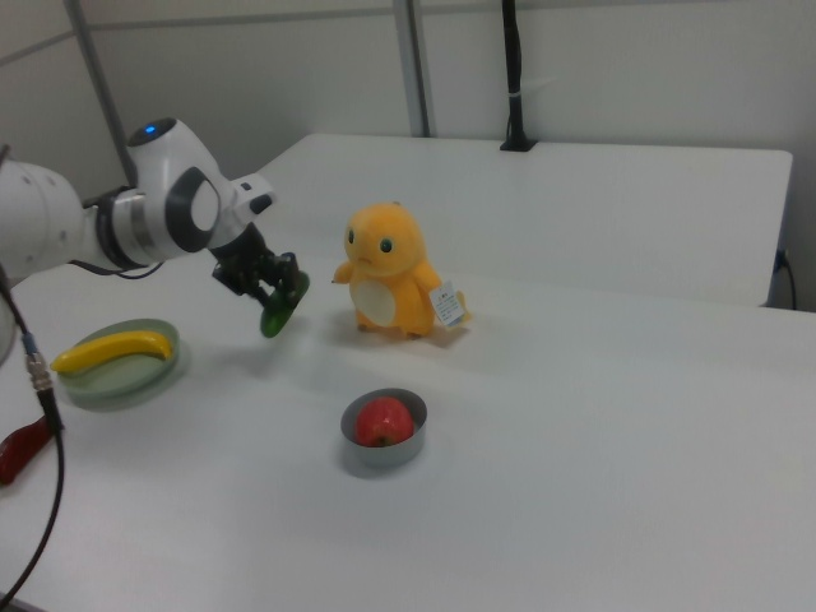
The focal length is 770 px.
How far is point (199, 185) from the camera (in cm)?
95.9
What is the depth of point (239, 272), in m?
1.149
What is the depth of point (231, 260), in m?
1.102
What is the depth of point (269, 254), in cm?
114.1
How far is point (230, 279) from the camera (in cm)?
119.0
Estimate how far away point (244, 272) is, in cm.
115.3
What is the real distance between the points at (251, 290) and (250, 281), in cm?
1.5
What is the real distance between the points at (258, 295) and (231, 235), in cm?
16.5
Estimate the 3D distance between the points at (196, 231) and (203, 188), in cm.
5.9
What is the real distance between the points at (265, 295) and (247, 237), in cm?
15.6
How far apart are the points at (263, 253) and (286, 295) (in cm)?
9.1
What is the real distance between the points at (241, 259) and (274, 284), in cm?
7.9
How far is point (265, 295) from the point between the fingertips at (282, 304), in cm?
3.0
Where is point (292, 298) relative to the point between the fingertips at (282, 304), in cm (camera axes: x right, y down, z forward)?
2.0, -0.8, -2.8
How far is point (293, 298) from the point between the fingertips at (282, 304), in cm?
3.7
